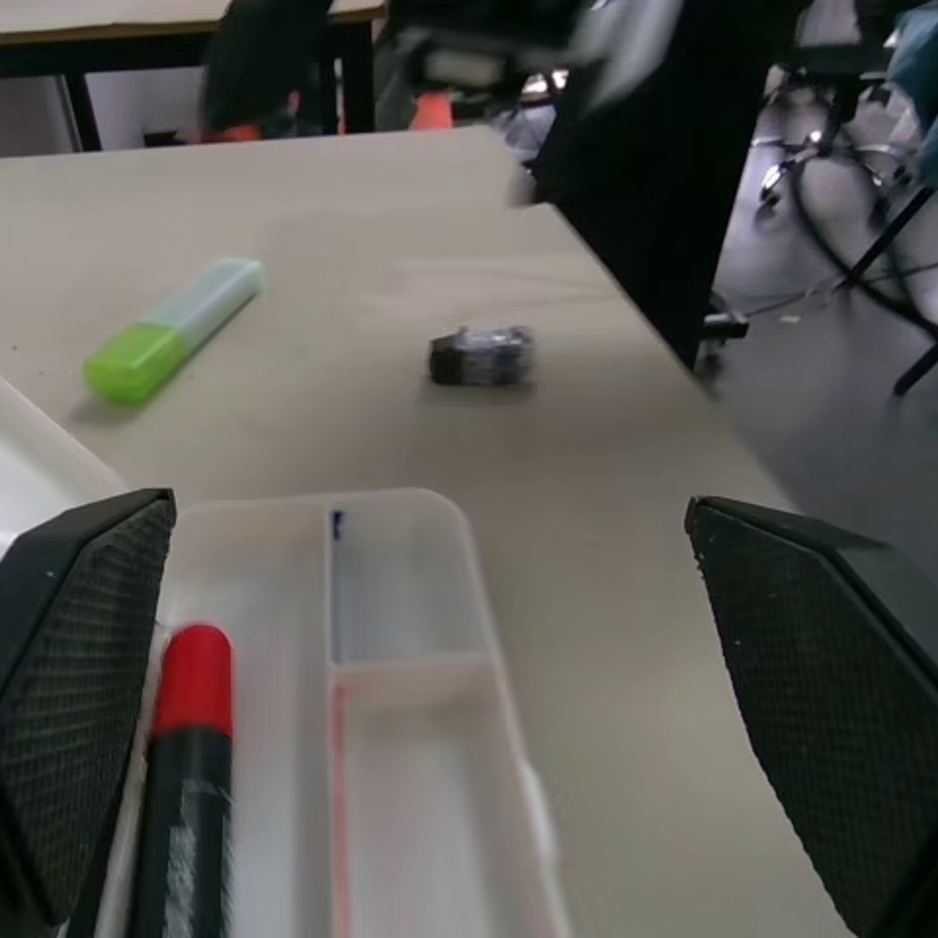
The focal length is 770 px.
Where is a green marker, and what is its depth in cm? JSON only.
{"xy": [149, 350], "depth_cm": 28.8}
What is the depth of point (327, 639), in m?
0.184
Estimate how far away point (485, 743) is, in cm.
16.9
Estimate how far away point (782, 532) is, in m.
0.081
